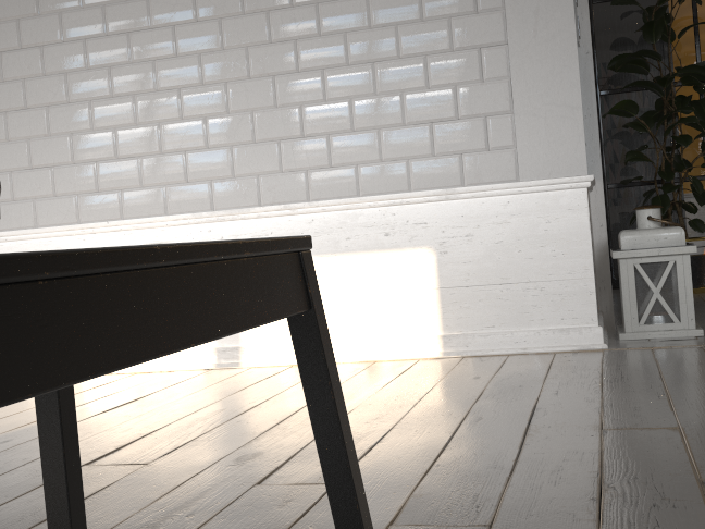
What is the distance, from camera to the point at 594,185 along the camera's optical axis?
3802 mm

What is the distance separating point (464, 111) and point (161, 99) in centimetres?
116

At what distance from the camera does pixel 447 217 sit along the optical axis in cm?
343

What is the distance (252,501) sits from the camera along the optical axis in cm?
171

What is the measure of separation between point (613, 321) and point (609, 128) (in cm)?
243

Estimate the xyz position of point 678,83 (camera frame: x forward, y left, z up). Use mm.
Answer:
(5841, -1973, 1098)

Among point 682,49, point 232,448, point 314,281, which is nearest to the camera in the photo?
point 314,281

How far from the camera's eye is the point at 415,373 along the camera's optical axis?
3.11 m

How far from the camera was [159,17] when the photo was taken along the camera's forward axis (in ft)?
12.0

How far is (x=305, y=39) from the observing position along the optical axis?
3516 millimetres

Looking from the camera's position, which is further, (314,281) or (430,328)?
(430,328)

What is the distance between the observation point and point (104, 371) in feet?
2.25

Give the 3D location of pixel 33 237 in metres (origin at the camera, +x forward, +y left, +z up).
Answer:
(3.85, 1.28, 0.11)

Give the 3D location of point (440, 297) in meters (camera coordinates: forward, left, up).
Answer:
(3.45, -0.31, -0.12)

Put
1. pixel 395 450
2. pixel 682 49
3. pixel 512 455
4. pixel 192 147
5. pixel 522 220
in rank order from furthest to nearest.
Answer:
1. pixel 682 49
2. pixel 192 147
3. pixel 522 220
4. pixel 395 450
5. pixel 512 455

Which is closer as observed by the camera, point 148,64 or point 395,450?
point 395,450

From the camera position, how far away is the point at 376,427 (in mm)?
2276

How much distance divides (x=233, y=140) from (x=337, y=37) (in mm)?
547

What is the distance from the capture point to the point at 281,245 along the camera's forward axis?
1.07 metres

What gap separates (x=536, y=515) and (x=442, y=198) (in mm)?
2030

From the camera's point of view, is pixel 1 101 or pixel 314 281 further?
pixel 1 101

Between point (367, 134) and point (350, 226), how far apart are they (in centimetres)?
34

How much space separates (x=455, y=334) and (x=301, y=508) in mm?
1867
